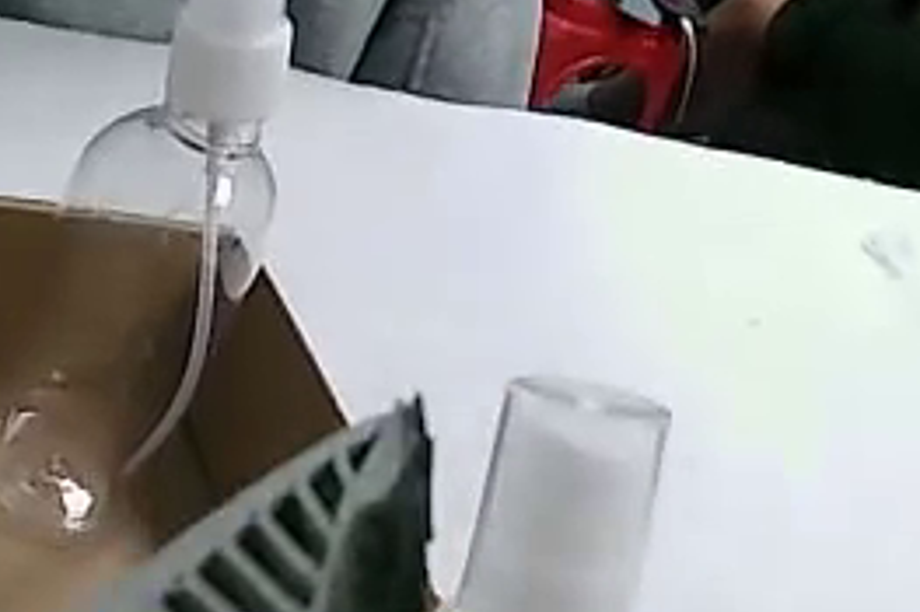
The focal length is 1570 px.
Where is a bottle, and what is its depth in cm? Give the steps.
Pixel: (176, 166)
Endpoints: (69, 183), (263, 254)
Size in pixels = sqrt((263 - 69)^2 + (254 - 183)^2) = 207 px
Real size ≈ 4.0 cm
Depth = focal length * real size / size in pixels = 1570 * 4.0 / 207 = 30.3 cm
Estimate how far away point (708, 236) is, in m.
0.60
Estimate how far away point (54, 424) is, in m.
0.35
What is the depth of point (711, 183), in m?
0.64
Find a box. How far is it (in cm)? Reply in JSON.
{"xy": [260, 410], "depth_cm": 34.9}
